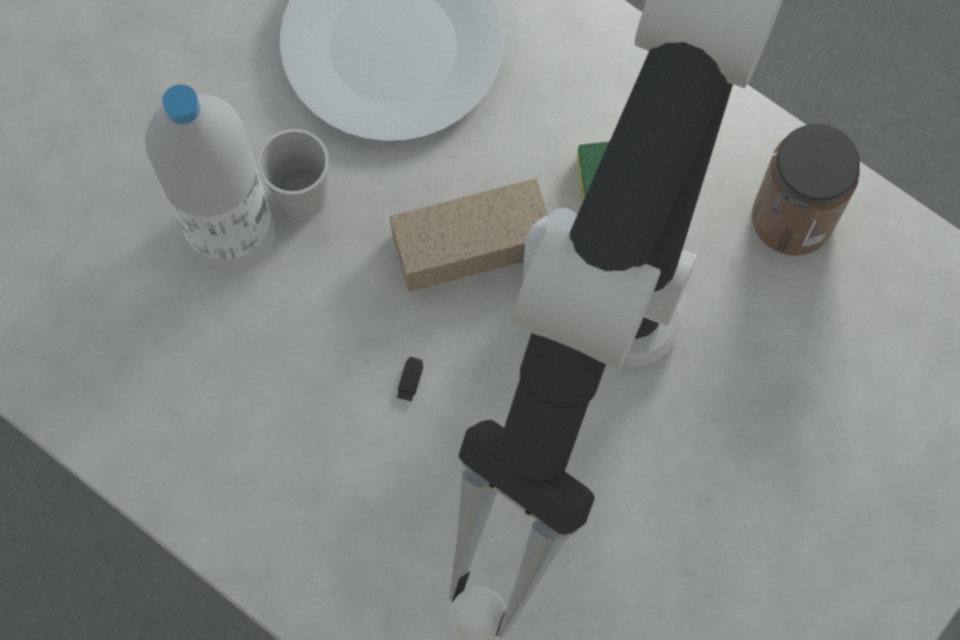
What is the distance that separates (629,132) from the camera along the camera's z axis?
110.8 centimetres

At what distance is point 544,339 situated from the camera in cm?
114.1

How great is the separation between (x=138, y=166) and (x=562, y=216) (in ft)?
1.588

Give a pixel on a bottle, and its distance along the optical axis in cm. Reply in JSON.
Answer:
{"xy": [210, 179], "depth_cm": 152.6}

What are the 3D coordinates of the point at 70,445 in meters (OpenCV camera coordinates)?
(-0.398, 0.122, 1.694)

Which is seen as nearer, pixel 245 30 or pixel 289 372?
pixel 289 372

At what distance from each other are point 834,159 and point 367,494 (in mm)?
544

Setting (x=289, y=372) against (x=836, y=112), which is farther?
(x=836, y=112)

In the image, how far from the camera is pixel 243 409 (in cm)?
170.4

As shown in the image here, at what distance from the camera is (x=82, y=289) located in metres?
1.743

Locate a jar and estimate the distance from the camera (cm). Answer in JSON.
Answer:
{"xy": [806, 189], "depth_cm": 161.4}

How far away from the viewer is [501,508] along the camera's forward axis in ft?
5.488

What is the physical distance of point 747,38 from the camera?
1.079 metres

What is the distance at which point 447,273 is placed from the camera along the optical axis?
5.641 feet

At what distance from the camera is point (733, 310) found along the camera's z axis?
68.24 inches

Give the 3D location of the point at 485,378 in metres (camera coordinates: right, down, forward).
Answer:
(0.005, 0.057, 1.713)

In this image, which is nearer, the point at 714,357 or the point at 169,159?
the point at 169,159

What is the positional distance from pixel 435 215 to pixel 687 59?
643 millimetres

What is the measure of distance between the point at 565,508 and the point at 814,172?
56.4 centimetres
